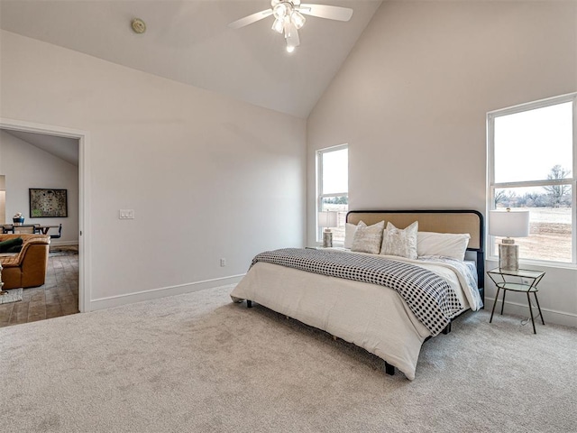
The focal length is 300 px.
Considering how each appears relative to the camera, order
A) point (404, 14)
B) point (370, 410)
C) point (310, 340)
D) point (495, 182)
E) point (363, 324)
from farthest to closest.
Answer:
1. point (404, 14)
2. point (495, 182)
3. point (310, 340)
4. point (363, 324)
5. point (370, 410)

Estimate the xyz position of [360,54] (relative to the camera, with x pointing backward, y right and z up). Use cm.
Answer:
(-470, 114, 257)

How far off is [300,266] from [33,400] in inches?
84.4

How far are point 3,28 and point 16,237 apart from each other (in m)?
4.08

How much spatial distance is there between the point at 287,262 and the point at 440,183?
2.32 metres

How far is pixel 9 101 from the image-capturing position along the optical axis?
3.00 meters

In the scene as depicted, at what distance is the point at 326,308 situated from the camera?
8.45ft

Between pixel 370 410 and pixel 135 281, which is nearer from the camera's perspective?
pixel 370 410

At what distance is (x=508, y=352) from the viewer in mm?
2410

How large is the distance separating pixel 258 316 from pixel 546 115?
3.77 metres

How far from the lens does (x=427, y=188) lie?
401 cm

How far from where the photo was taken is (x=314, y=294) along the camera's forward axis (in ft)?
8.98

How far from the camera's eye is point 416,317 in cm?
215

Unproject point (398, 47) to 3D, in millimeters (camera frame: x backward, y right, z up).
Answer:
(-4246, 1582, 2421)

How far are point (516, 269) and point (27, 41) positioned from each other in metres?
5.56

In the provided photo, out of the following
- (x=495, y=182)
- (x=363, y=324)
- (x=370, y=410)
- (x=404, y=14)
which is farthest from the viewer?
(x=404, y=14)

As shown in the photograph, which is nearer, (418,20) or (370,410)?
(370,410)

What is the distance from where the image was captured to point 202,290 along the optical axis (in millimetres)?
4289

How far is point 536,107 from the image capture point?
3.20m

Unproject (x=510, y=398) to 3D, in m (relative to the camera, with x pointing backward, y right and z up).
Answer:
(-1.82, 1.36, -1.12)

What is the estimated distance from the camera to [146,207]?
152 inches

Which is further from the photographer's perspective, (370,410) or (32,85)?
(32,85)

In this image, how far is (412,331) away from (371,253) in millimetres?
1677
